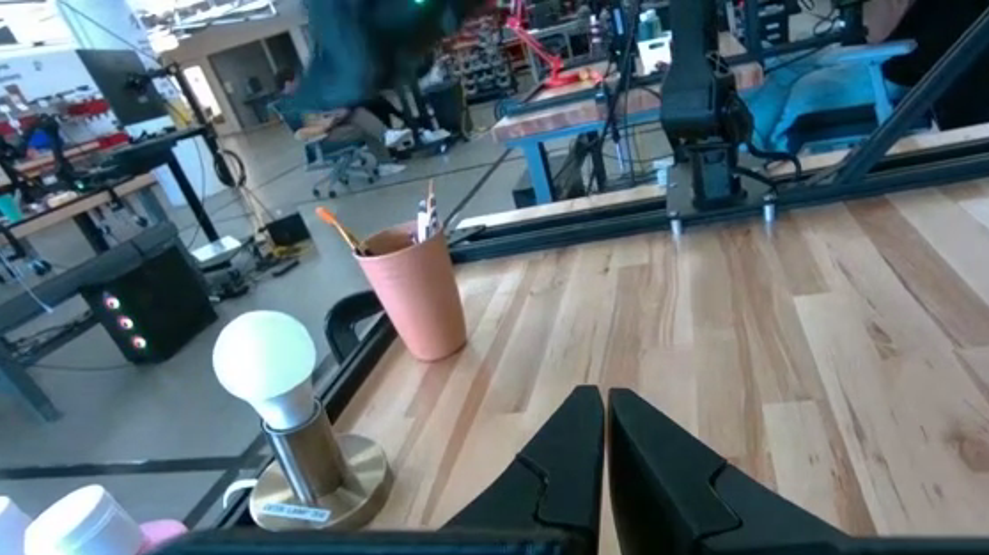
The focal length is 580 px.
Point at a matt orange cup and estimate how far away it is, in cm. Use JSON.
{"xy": [410, 272], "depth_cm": 51.3}
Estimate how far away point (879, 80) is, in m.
1.690
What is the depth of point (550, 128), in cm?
163.4
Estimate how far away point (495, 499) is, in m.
0.065
